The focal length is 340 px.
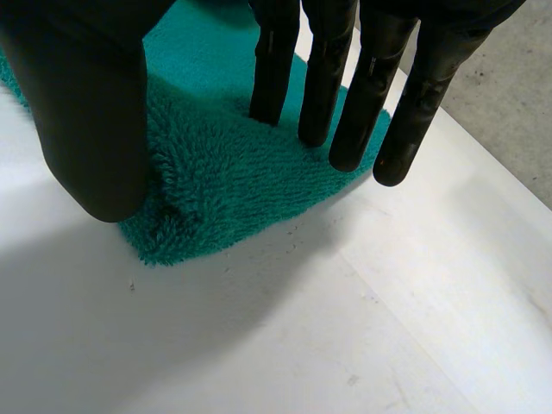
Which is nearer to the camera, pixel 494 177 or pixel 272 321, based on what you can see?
pixel 272 321

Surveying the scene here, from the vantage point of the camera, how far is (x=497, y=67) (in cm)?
55.1

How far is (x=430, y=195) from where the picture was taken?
0.975ft

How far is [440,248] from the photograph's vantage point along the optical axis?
0.244 metres

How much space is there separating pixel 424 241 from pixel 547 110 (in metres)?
0.470

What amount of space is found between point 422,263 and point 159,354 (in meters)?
0.173

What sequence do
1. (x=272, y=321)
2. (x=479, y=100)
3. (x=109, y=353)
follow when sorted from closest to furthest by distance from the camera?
(x=109, y=353), (x=272, y=321), (x=479, y=100)

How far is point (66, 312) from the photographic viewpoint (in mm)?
98

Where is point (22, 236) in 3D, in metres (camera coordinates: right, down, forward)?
(-0.078, 0.010, 0.104)

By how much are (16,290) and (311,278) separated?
111 mm

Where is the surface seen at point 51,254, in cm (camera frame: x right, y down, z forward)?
(-6.9, 1.6, 10.6)

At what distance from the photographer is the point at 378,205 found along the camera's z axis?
235 millimetres

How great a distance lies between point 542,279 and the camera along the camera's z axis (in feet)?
1.032

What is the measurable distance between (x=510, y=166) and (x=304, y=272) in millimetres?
584

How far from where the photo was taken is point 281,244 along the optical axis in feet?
0.530

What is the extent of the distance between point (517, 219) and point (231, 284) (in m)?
0.410

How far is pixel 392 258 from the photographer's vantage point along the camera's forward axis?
20.4cm

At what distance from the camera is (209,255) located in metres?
0.135

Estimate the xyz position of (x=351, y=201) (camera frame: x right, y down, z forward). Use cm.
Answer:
(5.1, -0.2, 22.0)

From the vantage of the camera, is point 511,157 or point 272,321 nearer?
point 272,321

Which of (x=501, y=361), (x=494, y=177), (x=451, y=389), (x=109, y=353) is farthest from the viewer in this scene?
(x=494, y=177)

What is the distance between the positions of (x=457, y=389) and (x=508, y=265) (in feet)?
0.582

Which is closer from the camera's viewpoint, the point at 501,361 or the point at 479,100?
the point at 501,361
